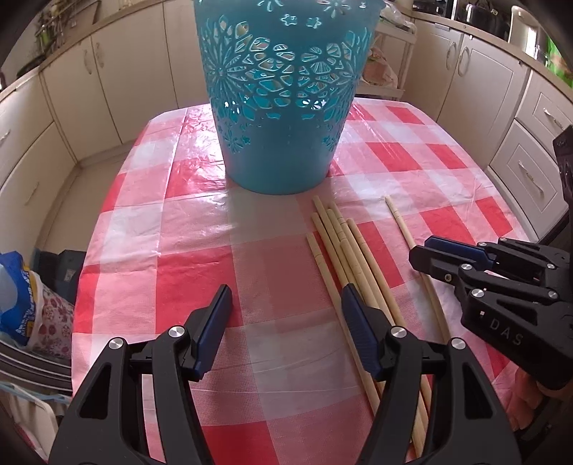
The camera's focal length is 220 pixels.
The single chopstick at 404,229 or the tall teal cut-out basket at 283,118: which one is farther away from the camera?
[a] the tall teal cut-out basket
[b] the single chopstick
b
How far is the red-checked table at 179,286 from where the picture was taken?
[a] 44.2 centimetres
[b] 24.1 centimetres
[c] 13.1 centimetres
c
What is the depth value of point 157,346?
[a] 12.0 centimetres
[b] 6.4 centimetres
b
